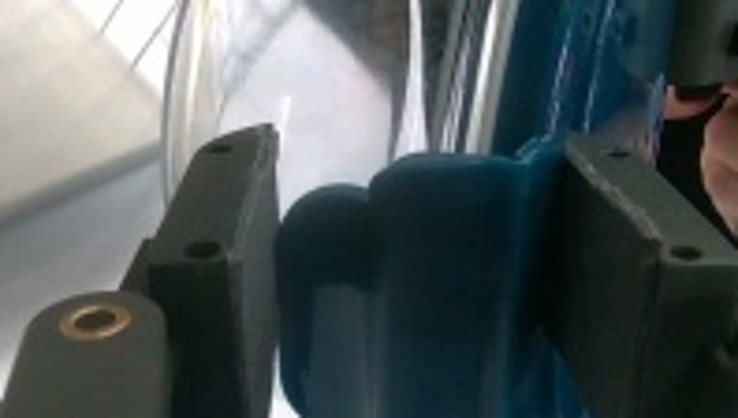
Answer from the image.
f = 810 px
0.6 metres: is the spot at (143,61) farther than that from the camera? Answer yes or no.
no
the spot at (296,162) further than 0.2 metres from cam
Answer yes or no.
no
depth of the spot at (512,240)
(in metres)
Depth: 0.097 metres.
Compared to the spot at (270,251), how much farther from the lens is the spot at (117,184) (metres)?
The gap is 0.273 metres.
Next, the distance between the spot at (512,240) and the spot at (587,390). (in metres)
Just about 0.019 metres.
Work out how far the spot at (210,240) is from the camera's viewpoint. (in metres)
0.082 metres, roughly.
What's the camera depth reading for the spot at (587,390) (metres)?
It's roughly 0.094 metres from the lens.
